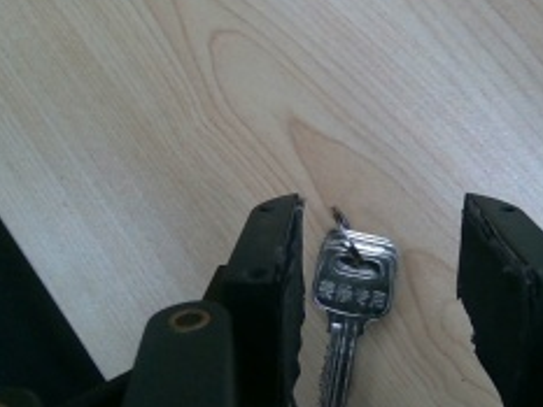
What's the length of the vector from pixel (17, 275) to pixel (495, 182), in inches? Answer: 6.7 inches.
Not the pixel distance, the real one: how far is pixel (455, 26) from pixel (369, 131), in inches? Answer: 1.8 inches.
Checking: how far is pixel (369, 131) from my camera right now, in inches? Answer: 6.4 inches.
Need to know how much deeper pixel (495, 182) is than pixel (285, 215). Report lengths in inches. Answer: 2.2 inches.
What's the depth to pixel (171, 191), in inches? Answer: 7.0 inches.
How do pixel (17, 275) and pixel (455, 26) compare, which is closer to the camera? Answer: Pixel (455, 26).
